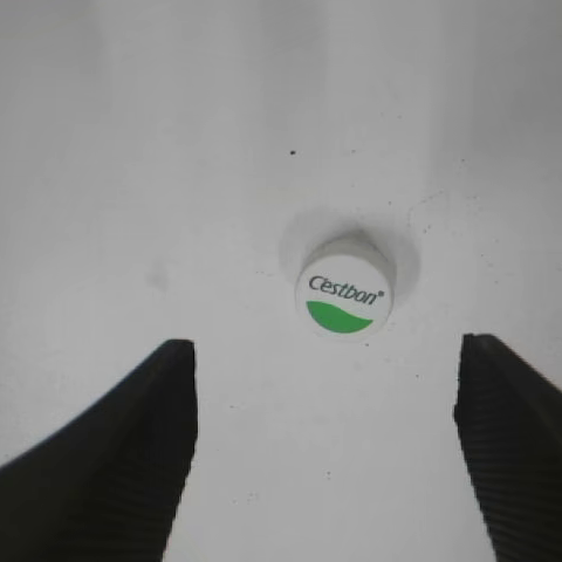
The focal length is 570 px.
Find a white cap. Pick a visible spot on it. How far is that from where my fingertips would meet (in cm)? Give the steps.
Where the fingertips would meet: at (328, 380), depth ≈ 12.1 cm
White cap: at (345, 283), depth ≈ 18.2 cm
Ahead = object depth - fingertip depth = 18.2 - 12.1 = 6.1 cm
Right of the fingertips ≈ 0.5 cm
Down from the fingertips ≈ -1.8 cm
Straight-line distance = √(ahead² + right² + down²) = √(6.1² + 0.5² + (-1.8)²) = 6.4 cm
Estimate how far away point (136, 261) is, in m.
0.198
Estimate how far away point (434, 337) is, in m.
0.194
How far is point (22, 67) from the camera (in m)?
0.179
